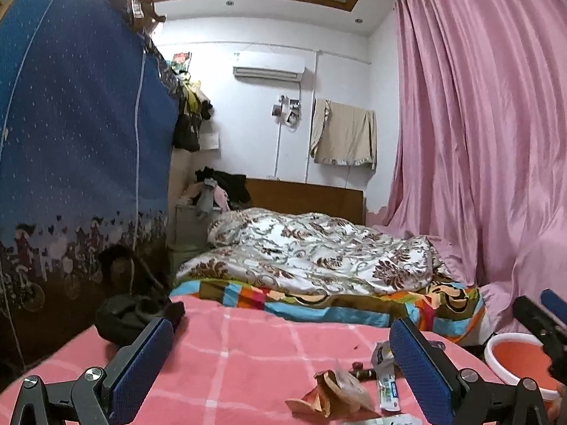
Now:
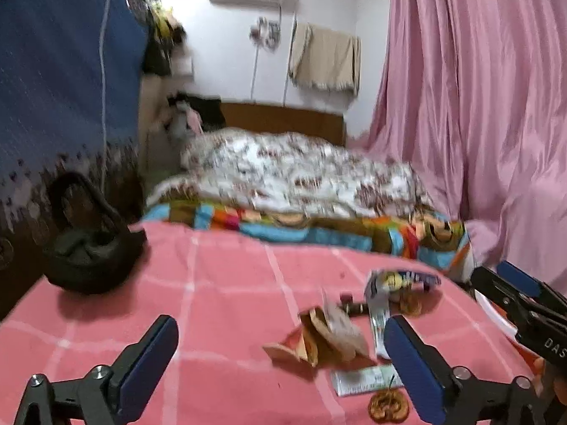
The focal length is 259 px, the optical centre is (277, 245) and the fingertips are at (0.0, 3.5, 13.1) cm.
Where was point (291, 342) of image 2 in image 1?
[308, 399]
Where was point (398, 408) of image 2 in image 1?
out of view
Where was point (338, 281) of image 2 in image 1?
[352, 352]
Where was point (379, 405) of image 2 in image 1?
out of view
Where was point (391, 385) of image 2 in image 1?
out of view
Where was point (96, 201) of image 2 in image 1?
[144, 274]
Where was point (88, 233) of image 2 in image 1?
[138, 300]
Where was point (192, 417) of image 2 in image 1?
out of view
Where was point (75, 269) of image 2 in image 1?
[124, 328]
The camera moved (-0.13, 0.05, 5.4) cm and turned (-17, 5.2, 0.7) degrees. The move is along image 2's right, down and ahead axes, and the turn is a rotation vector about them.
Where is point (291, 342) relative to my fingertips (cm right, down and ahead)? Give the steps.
Same point in image 1: (308, 399)
Lens distortion: too large to triangulate
Depth by eye ≈ 19.4 cm
Right of the camera ≈ 1.1 cm
Down from the camera ≈ 7.7 cm
From the fingertips = (right, down, depth) - fingertips = (1.1, 7.7, 19.4) - (0.0, 3.5, 13.1) = (1.1, 4.2, 6.3) cm
Between the fingers? no
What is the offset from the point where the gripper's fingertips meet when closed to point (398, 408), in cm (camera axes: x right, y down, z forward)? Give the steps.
Same point in image 1: out of view, so can't triangulate
Depth by eye ≈ 13.5 cm
Right of the camera ≈ 8.1 cm
Down from the camera ≈ 11.0 cm
From the fingertips = (right, down, depth) - fingertips = (8.1, 11.0, 13.5) - (0.0, 3.5, 13.1) = (8.1, 7.5, 0.4) cm
Between the fingers? no
